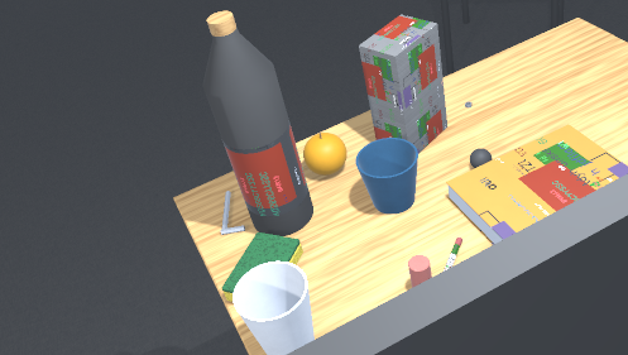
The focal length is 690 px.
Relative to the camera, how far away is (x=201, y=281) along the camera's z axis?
2.044m

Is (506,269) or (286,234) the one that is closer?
(506,269)

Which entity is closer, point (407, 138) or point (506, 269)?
point (506, 269)

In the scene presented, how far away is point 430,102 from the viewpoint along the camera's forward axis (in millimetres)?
990

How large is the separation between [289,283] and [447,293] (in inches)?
20.12

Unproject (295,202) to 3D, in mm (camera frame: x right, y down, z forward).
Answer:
(-25, 34, 916)

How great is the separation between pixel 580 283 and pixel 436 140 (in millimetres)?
732

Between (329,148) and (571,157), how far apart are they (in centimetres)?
33.2

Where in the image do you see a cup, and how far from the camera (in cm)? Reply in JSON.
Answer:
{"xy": [273, 300], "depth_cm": 79.9}

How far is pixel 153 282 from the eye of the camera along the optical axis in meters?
2.082

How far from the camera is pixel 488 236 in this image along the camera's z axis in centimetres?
86.1

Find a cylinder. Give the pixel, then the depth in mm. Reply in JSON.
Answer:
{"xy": [418, 269], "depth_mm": 793}

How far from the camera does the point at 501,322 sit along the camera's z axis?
29.7cm

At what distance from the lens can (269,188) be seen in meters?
0.886

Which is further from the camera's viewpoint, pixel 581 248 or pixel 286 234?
pixel 286 234

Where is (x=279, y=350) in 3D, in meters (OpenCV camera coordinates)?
(-0.037, 0.189, 0.758)

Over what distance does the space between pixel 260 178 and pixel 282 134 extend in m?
0.065

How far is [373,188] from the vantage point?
2.954ft

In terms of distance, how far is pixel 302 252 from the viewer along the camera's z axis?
2.974 ft

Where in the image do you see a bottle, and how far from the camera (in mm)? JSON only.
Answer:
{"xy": [255, 130], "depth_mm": 828}
